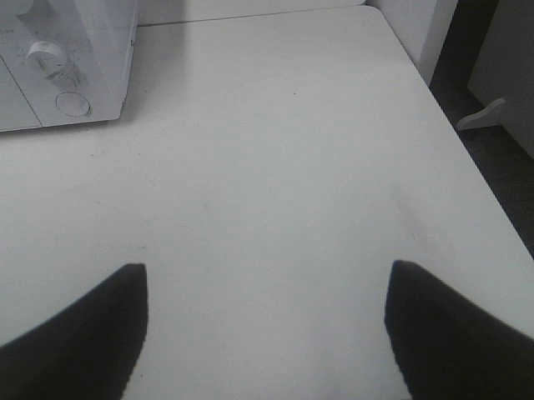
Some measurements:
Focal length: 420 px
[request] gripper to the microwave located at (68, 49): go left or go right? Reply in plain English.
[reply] For alignment with the microwave, the direction of travel is left.
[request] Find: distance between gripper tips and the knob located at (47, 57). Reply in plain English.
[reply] Distance from the claw tips to the knob located at (47, 57) is estimated at 40.4 centimetres.
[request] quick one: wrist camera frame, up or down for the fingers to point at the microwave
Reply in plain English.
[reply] Pointing the TCP at the microwave means moving it in the image up.
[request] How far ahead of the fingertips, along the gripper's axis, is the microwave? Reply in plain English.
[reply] Along the tool axis, the microwave sits beyond the tool tip by 35.7 centimetres.
